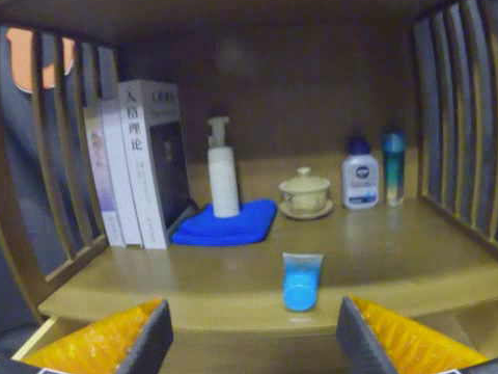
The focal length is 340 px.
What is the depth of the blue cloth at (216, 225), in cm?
51.4
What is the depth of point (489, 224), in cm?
33.0
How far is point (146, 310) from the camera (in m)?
0.126
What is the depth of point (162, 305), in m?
0.132
